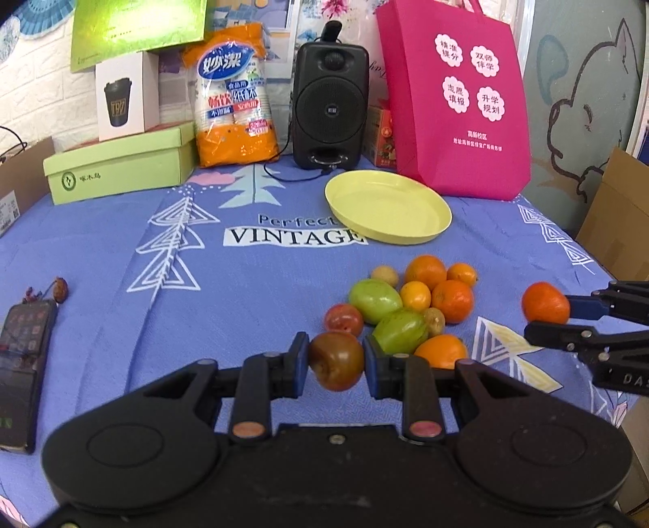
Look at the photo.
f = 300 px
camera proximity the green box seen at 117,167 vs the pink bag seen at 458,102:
green box
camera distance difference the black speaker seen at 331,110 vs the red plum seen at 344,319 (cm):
22.5
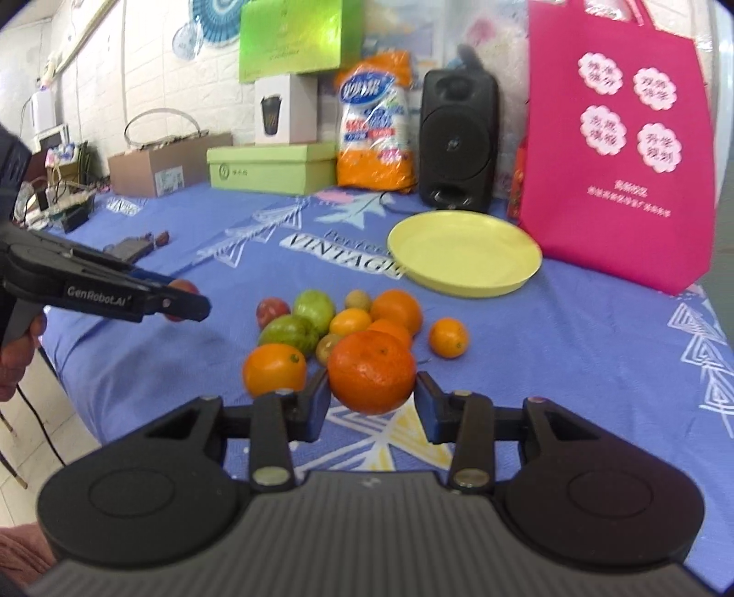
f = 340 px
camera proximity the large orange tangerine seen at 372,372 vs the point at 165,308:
large orange tangerine seen at 372,372
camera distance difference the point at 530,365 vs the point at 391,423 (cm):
5.1
